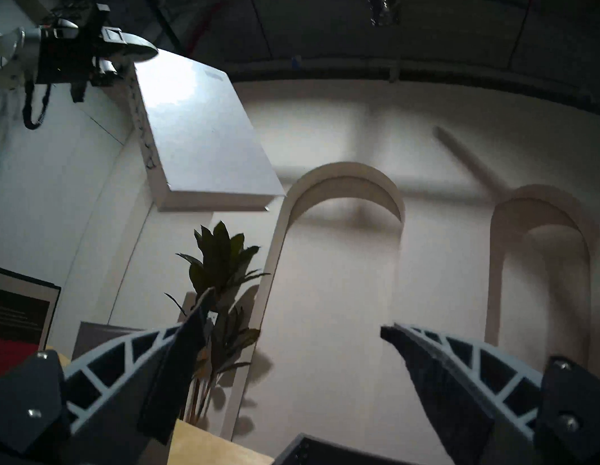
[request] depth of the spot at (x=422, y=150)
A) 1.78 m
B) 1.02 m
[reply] A
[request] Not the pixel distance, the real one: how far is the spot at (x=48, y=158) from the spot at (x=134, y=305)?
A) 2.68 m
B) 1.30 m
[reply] B
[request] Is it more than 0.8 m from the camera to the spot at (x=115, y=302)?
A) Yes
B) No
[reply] A
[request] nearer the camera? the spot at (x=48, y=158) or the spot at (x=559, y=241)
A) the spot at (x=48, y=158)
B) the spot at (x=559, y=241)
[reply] B
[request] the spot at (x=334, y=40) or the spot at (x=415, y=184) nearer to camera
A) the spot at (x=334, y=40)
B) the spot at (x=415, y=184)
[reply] B
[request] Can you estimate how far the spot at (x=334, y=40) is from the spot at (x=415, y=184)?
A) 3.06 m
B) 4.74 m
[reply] A
